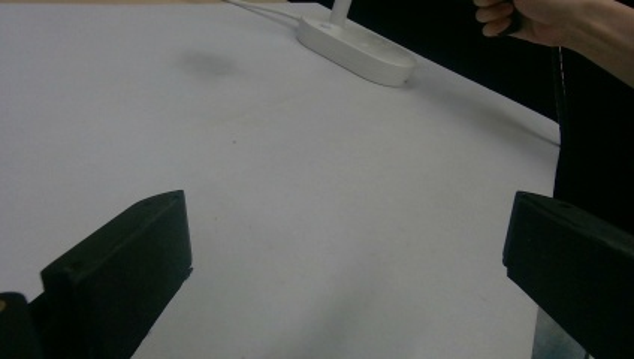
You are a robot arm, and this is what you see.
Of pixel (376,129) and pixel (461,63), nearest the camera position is pixel (376,129).
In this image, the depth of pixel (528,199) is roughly 0.080 meters.
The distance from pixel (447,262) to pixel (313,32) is 0.342 meters.
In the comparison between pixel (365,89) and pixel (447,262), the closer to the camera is pixel (447,262).
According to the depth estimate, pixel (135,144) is 0.215 meters from the camera.
